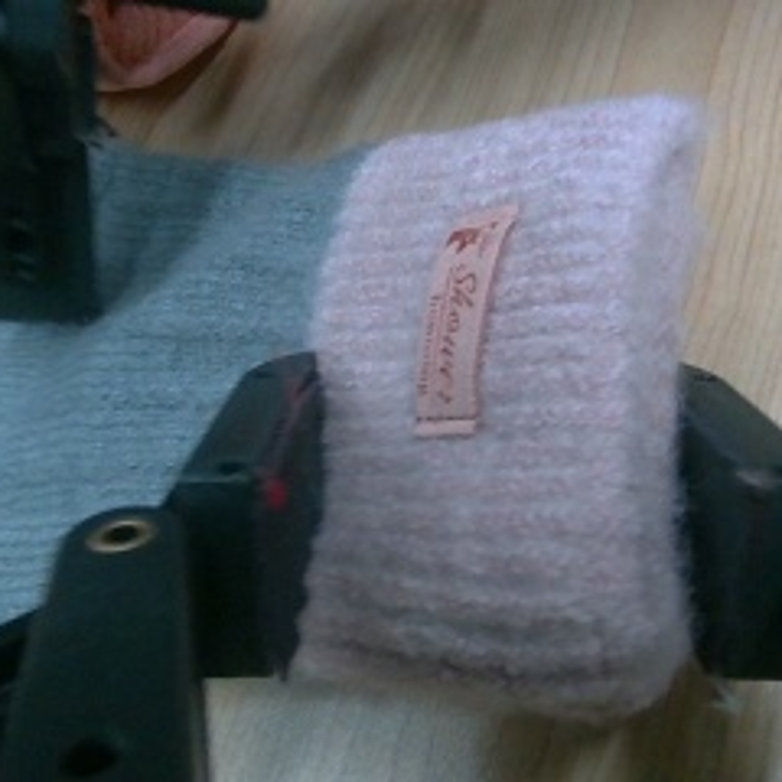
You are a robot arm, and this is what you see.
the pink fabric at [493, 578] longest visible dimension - 8 cm.
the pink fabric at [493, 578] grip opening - 4 cm.
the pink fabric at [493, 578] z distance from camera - 8 cm.
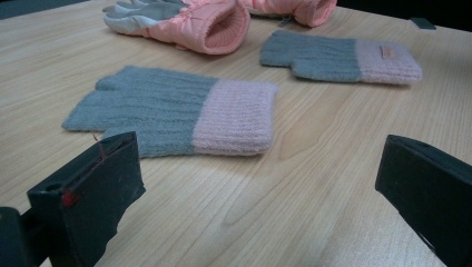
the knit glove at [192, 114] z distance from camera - 18 cm.
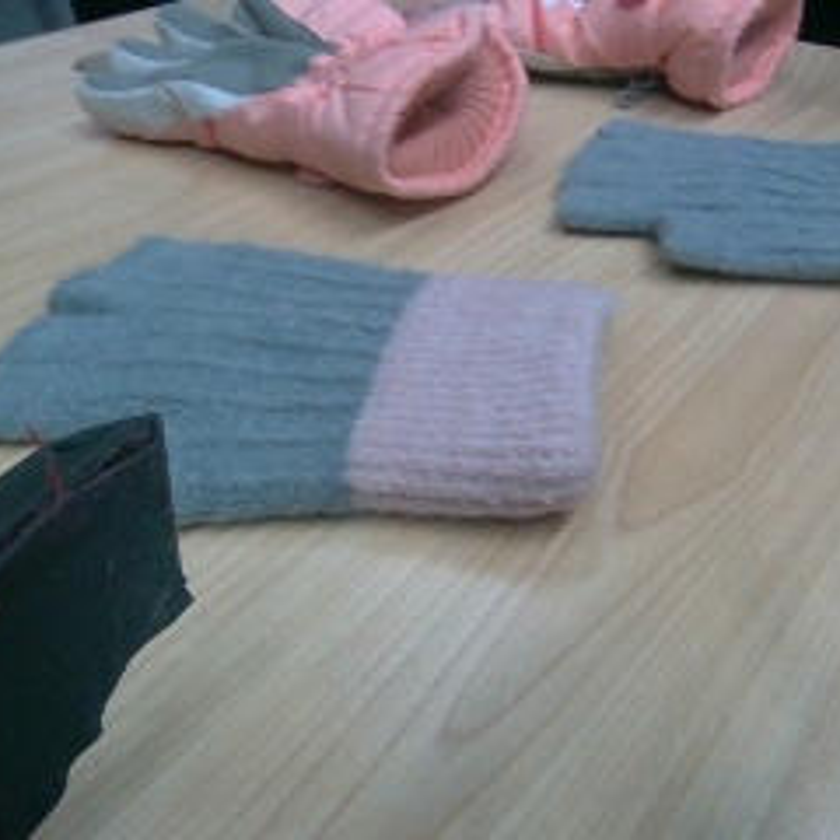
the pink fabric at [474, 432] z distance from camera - 16 cm.
